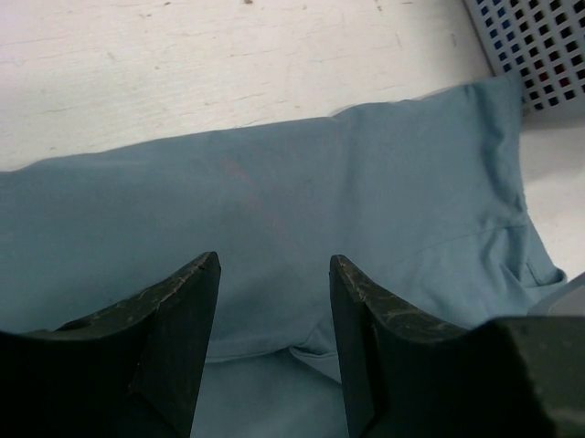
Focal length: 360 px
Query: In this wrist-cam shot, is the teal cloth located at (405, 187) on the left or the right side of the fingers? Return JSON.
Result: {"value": "right"}
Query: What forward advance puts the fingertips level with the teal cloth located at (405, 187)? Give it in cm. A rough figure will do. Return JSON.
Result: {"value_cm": 11}
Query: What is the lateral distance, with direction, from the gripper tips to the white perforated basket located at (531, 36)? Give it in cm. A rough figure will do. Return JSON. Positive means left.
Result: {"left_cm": -19}
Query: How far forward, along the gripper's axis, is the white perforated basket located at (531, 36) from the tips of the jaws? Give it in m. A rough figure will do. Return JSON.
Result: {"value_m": 0.20}
